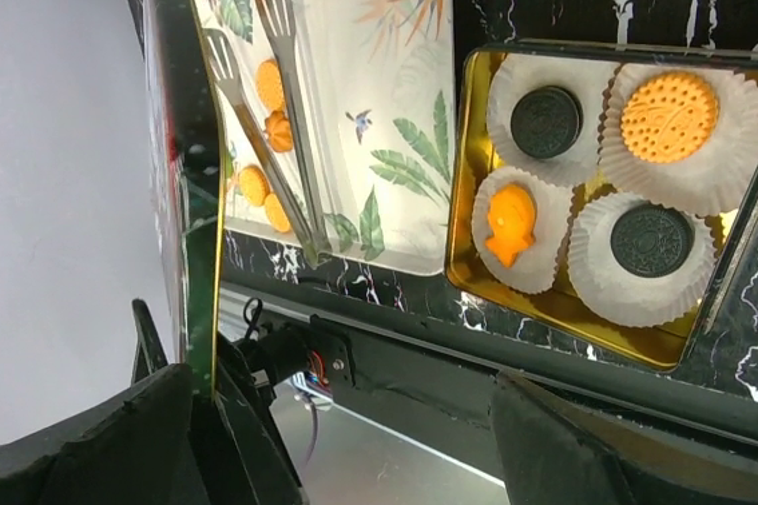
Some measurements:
**Question:** If the black cookie @ (547, 115) were nudged slightly to the right in the image, would the gap between it and the dotted orange cookie @ (670, 115) in the photo shrink?
**Answer:** yes

**Question:** To set a sponge in the same half of the image as the white paper cup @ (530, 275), should the robot put it in the left or right half?
**Answer:** right

**Question:** Suppose a robot must pull the white paper cup, not push it, so it ends up further off-centre in the image. Which side of the white paper cup should the gripper hold, left or right?
**Answer:** right

**Question:** After a left-right mirror of this image, would the dotted orange cookie @ (670, 115) sit in the right or left half?
**Answer:** left

